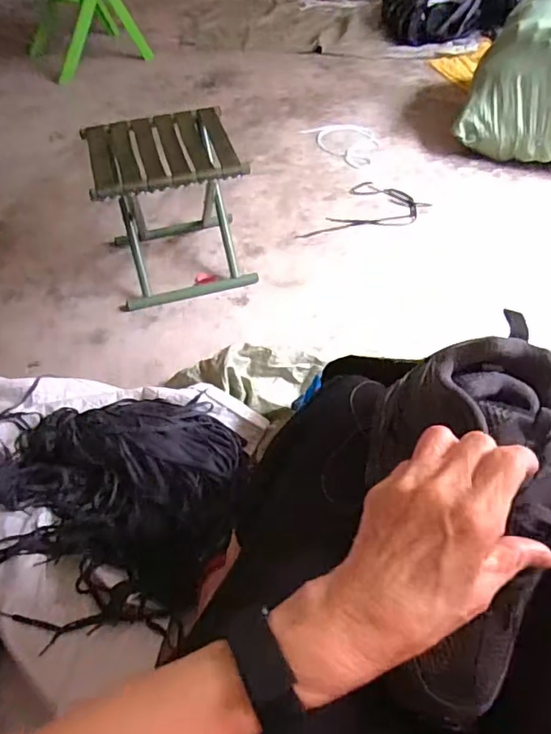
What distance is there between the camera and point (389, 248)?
1307mm

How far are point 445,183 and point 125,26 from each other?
4.641 ft

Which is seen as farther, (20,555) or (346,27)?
(346,27)

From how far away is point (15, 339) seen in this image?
3.781 feet

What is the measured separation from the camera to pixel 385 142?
5.503ft

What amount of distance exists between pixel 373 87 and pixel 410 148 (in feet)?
1.74

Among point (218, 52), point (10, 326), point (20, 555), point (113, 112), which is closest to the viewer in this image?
point (20, 555)

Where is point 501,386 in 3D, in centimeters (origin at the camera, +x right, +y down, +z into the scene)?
(15.6, 1.4, 37.0)

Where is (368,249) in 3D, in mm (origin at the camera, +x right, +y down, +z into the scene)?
(226, -288, 1313)

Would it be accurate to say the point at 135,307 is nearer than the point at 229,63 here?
Yes

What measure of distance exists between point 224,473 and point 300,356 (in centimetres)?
27.0

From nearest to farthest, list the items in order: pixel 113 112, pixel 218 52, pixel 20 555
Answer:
pixel 20 555 → pixel 113 112 → pixel 218 52

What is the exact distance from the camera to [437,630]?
26.0 cm

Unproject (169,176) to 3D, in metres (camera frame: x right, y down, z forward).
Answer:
(-0.201, -0.363, 1.025)

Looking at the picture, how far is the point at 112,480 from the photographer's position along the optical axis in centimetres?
83.3

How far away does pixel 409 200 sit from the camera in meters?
1.48

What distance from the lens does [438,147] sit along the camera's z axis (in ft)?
5.42

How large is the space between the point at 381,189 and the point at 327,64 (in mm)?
881

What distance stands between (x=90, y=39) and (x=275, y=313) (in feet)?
5.44

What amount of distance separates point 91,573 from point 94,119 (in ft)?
5.23

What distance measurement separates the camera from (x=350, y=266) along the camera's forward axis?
4.214 feet

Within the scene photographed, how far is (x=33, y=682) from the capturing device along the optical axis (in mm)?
676

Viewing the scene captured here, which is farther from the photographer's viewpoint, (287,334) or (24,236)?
(24,236)
